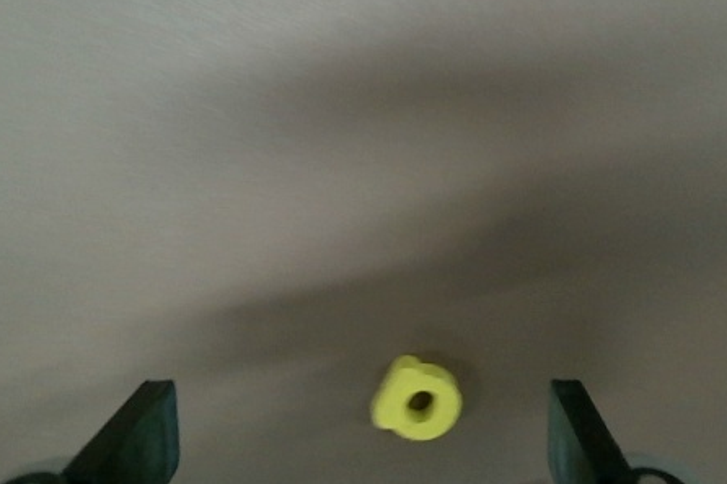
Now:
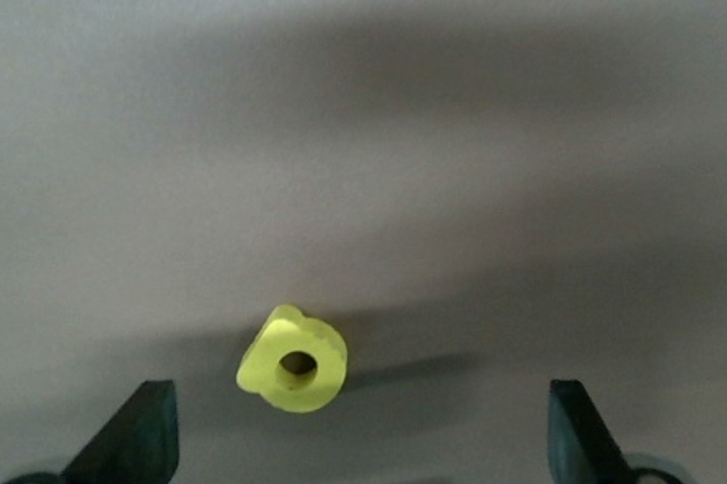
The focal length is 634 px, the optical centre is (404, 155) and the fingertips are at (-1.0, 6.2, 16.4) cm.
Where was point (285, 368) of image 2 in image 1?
[411, 407]
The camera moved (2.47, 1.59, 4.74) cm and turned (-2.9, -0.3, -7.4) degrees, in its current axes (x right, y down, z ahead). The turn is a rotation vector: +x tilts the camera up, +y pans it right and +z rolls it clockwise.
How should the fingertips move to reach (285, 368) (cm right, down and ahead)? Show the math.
Same point in image 1: (411, 407)
Lens distortion: small
Without the rotation = (411, 407) rotated by (2.9, 0.3, 7.4) degrees = (384, 370)
Parallax in x = 384 - 285 = 99 px
Pixels from centre = 384 - 404 = -20 px
Depth = (focal length * move right - pixels from centre * move ahead) / parallax = (634 * 2.47 - (-20) * 4.74) / 99 = (1565.98 - (-94.8)) / 99 = 1660.78 / 99 = 16.8 cm
Right of the camera = (x - centre x) * depth / focal length = (285 - 404) * 16.8 / 634 = -3.2 cm
Down from the camera = (y - centre y) * depth / focal length = (368 - 155) * 16.8 / 634 = 5.6 cm
From the fingertips = (right, down, depth) - fingertips = (-3.2, 5.6, 16.8) - (-1.0, 6.2, 16.4) = (-2.2, -0.6, 0.4) cm
Between the fingers? maybe
